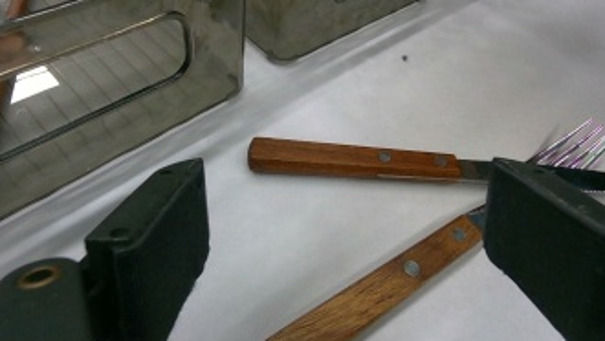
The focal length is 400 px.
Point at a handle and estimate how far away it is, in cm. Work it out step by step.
Pixel: (279, 156)
Edge pixels: (248, 153), (461, 171)
Apparent span = sqrt((461 - 248)**2 + (171 - 153)**2) = 214 px
Actual span ~ 9.9 cm
Distance from the camera = focal length * actual span / apparent span = 400 * 9.9 / 214 = 18.5 cm
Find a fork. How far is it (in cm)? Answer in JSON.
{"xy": [316, 334], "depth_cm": 13.5}
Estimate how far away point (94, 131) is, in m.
0.15
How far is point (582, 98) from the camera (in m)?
0.26
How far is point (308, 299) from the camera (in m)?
0.15
